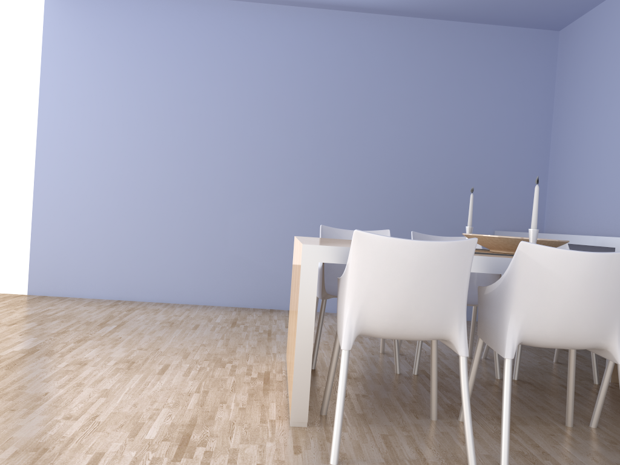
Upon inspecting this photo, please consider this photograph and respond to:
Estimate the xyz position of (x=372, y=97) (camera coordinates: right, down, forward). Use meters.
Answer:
(0.56, -1.21, 4.81)

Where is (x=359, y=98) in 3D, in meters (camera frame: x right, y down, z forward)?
(0.45, -1.19, 4.80)

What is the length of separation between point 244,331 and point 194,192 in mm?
1519

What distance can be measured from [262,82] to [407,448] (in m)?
3.58

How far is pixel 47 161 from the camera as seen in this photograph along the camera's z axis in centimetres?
466

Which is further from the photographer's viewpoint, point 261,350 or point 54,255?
point 54,255

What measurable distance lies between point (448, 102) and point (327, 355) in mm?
2739

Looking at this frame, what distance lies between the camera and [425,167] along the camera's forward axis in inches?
191

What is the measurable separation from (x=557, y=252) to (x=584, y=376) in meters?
1.73

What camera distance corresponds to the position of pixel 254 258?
4.78 meters

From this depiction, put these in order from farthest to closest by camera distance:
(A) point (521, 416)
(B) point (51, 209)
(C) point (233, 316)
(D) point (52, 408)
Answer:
(B) point (51, 209) > (C) point (233, 316) > (A) point (521, 416) > (D) point (52, 408)

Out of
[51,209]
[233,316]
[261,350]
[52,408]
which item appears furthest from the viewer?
[51,209]

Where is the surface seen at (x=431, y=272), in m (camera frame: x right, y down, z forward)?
(0.42, 0.14, 1.84)

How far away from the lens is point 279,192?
4.78m

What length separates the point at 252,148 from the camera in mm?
4760

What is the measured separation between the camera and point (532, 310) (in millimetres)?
1917

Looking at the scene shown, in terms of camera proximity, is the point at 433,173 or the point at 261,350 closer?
the point at 261,350

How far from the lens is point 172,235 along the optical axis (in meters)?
4.73

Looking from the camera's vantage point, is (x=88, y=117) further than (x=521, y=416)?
Yes

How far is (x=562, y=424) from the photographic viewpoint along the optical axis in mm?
2351

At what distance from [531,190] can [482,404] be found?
293 cm

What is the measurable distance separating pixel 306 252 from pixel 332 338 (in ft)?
5.97

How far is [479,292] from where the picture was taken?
2.25 m
